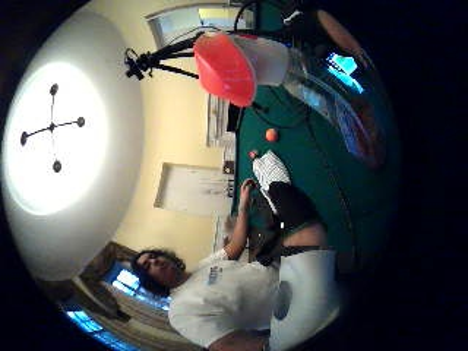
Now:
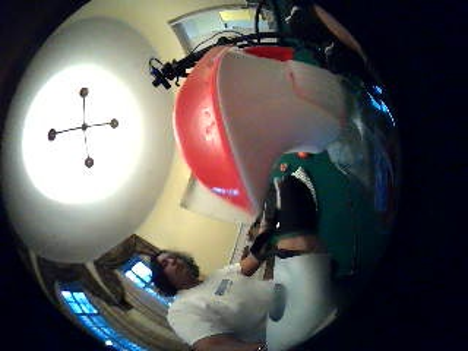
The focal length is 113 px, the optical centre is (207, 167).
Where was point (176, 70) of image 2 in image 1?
[150, 62]
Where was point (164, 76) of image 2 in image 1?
[138, 67]
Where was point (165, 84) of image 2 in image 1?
[139, 74]
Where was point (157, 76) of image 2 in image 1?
[131, 67]
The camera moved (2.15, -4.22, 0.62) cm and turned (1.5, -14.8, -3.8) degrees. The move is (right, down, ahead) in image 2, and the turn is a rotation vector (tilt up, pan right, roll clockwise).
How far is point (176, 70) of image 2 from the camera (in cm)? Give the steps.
In image 1: (150, 62)
Lens distortion: too large to triangulate
Estimated depth ≈ 44.3 cm
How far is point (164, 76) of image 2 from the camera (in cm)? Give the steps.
In image 1: (138, 67)
Lens distortion: too large to triangulate
Estimated depth ≈ 45.8 cm
